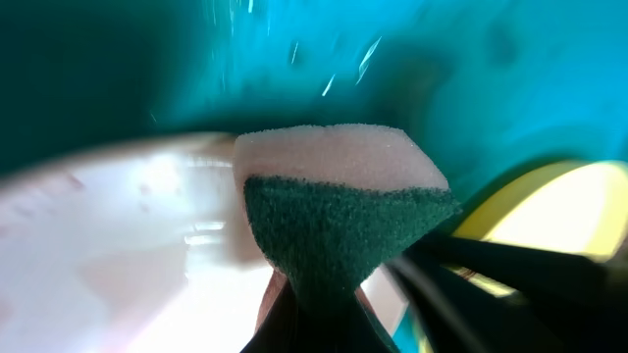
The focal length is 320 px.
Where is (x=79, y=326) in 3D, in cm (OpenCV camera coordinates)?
(-9.0, 5.7, 12.1)

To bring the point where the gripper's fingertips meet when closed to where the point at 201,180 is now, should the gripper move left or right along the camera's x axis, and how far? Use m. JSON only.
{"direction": "left", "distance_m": 0.039}

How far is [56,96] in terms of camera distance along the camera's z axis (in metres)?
0.090

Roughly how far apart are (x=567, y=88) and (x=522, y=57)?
0.046 m

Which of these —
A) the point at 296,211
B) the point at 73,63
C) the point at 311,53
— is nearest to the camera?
the point at 296,211

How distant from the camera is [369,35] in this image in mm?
116

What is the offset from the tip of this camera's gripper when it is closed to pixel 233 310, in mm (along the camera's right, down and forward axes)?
(-37, 27, 51)

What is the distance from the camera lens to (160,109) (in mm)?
101

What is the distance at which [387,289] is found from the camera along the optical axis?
167 mm

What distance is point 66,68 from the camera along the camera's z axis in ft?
0.287

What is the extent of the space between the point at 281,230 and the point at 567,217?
25.6 centimetres

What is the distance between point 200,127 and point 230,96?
1.5cm

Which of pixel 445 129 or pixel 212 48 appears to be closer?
pixel 212 48

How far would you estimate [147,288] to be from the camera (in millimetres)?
124

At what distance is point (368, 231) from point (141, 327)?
11.6 cm

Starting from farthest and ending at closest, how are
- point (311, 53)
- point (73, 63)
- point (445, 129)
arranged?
point (445, 129)
point (311, 53)
point (73, 63)

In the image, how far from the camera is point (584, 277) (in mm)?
97

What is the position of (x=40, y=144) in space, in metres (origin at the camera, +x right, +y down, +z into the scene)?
(-0.081, -0.010, 0.093)

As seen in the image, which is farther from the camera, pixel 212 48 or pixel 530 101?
pixel 530 101

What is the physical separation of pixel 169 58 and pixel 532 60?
160mm

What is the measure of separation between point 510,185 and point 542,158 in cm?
2.7

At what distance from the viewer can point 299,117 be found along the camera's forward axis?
0.394 ft

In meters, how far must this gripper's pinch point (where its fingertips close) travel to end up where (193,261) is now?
0.057

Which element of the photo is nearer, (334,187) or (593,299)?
(334,187)

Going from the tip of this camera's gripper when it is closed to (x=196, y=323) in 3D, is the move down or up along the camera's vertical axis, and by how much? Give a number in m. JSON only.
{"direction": "down", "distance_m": 0.032}

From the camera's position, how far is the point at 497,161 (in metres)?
0.176

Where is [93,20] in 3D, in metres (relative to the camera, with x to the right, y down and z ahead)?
(-0.060, -0.043, 0.085)
